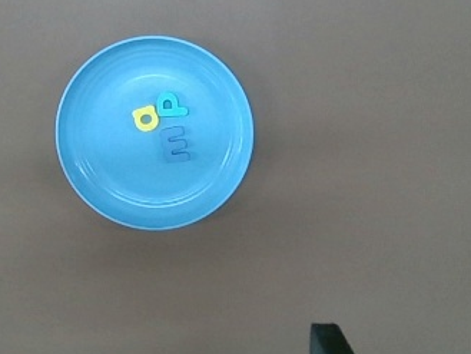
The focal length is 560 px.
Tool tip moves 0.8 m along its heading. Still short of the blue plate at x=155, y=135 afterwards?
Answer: no
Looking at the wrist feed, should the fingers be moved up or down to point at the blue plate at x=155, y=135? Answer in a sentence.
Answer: As shown by the wrist cam, the gripper reaches the blue plate at x=155, y=135 in aim by moving up.
